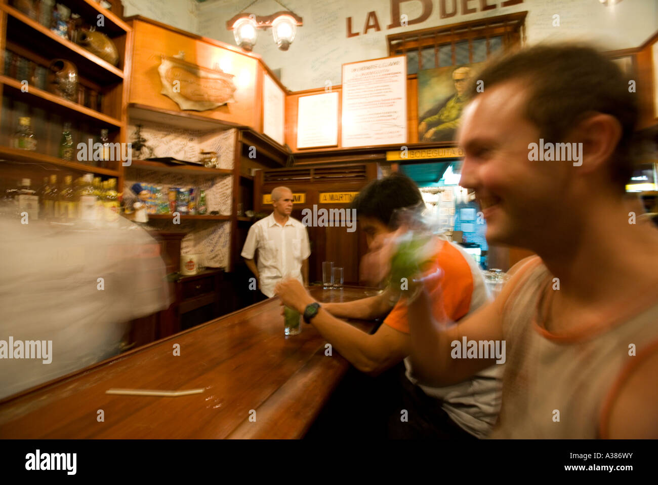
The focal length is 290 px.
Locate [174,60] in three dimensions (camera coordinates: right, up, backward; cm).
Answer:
(-163, 192, -303)

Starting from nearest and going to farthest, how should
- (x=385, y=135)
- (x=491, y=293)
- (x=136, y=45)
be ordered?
(x=491, y=293)
(x=136, y=45)
(x=385, y=135)

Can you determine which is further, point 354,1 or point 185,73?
point 354,1

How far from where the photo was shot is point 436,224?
0.89 m

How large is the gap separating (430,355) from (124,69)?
3.44 metres

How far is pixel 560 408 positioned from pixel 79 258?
5.18 ft

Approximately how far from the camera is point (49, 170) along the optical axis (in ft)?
7.07

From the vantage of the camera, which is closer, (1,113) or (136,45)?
(1,113)

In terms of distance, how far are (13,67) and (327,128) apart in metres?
3.14

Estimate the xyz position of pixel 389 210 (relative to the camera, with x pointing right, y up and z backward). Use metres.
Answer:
(0.28, 0.15, -1.31)

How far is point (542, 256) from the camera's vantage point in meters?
0.69

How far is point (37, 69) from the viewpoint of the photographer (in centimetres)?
217

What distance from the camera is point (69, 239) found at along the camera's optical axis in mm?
1102

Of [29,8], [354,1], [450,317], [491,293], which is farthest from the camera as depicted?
[354,1]

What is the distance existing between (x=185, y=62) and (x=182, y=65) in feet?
0.15

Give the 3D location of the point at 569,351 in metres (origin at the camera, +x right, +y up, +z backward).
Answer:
(0.54, -0.24, -0.64)

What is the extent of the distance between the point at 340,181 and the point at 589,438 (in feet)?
11.3

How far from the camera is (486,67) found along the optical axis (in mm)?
750

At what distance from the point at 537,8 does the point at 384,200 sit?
4698 mm

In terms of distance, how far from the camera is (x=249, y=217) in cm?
384

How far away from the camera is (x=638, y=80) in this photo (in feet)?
2.05

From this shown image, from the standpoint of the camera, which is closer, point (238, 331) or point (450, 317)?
point (450, 317)
